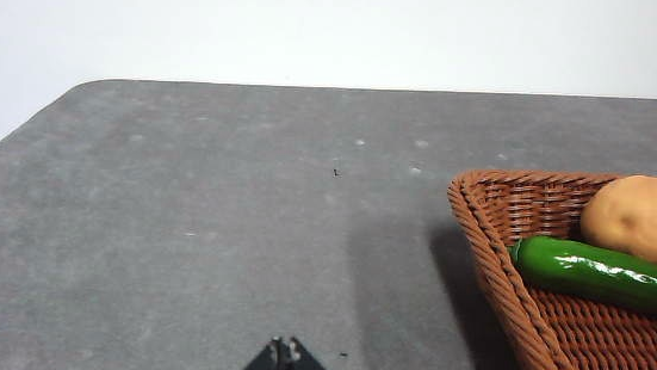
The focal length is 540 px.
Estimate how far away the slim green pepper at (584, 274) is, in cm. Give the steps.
True size ≈ 3.1 cm
Endpoints: (579, 296), (591, 246)
Size in pixels = √((591 - 579)² + (296 - 246)²) = 51 px
Distance = focal length × true size / size in pixels = 540 × 3.1 / 51 = 32.8 cm
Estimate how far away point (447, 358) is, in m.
0.310
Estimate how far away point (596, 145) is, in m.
0.589
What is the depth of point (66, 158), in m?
0.538
